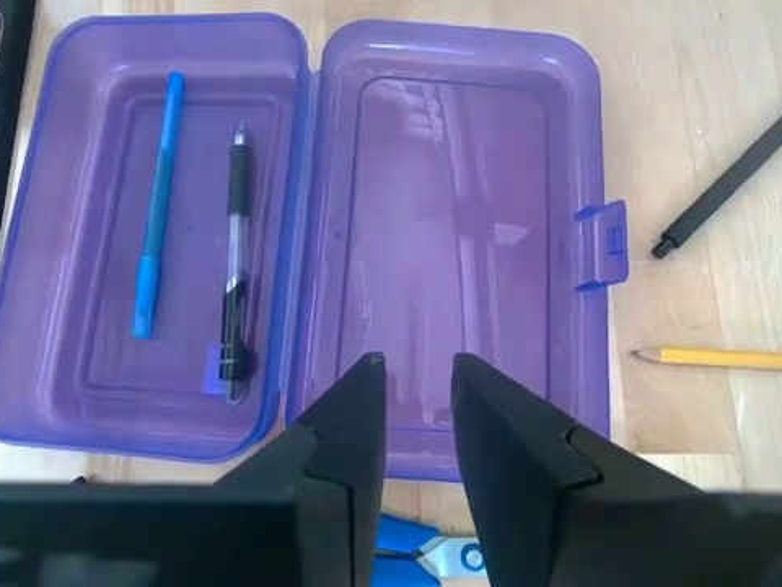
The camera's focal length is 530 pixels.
Query: To list the wooden pencil @ x=761, y=357 ahead of the blue pen @ x=155, y=203 when naming things across the image from one edge to the other, which edge, right or left, do you begin at?
Result: right
Query: Suppose the picture is rotated 270 degrees counterclockwise. Is the blue pen @ x=155, y=203 then in the bottom or top half?
Result: top
Query: To get farther from the wooden pencil @ x=761, y=357, which way should the gripper slide sideways in the camera's view, right or left?
Result: left
